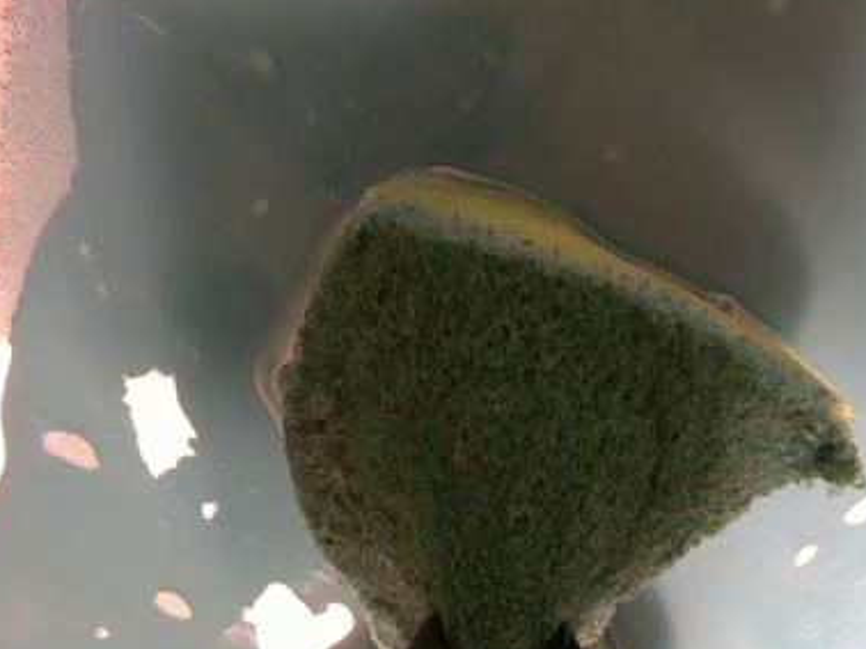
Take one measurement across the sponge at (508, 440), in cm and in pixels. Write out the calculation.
Physical size ≈ 5.4 cm
Endpoints: (353, 588), (677, 281)
Size in the image = √((677 - 353)² + (588 - 281)²) = 446 px
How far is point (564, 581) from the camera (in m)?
0.08
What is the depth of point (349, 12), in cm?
8.4
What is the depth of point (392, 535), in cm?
8.7
